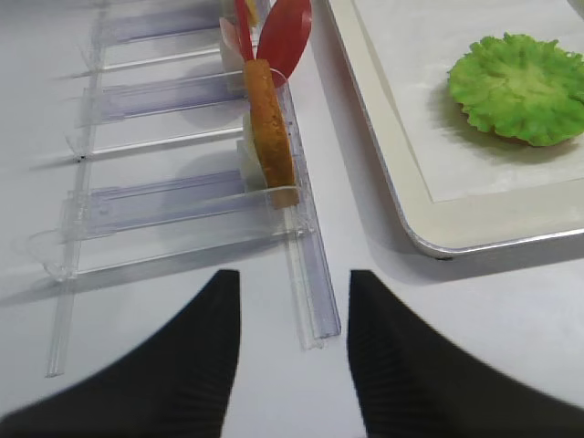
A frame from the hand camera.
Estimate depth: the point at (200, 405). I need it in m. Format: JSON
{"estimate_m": 0.075}

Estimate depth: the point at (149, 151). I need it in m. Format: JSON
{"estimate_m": 0.372}

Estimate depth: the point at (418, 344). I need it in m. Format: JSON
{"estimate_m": 0.080}

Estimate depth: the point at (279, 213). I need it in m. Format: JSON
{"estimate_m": 0.320}

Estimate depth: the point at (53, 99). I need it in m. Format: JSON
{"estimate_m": 0.416}

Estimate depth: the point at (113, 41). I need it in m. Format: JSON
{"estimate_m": 0.457}

